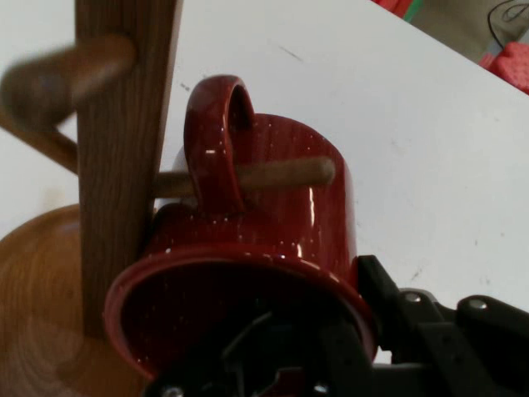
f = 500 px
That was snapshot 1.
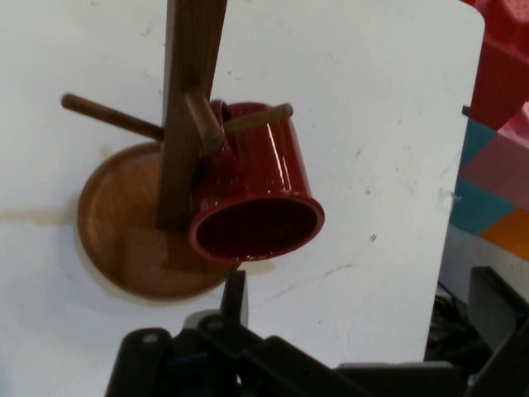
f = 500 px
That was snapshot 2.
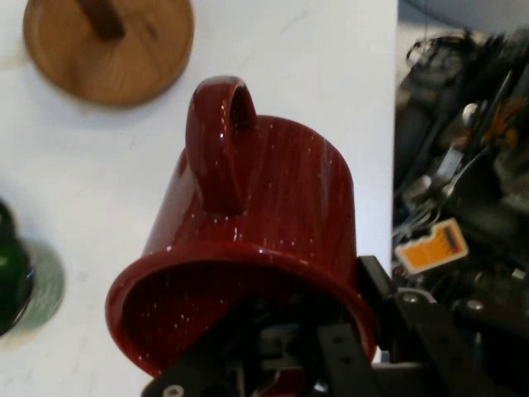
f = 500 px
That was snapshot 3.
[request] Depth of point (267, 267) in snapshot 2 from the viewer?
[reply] 44.9 cm
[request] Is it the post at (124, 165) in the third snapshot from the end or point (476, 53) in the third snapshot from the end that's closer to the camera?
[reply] the post at (124, 165) in the third snapshot from the end
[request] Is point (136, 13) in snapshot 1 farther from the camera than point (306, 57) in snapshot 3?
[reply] nope
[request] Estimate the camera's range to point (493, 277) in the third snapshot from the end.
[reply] 39.4 cm
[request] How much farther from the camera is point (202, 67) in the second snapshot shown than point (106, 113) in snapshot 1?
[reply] 10.8 cm
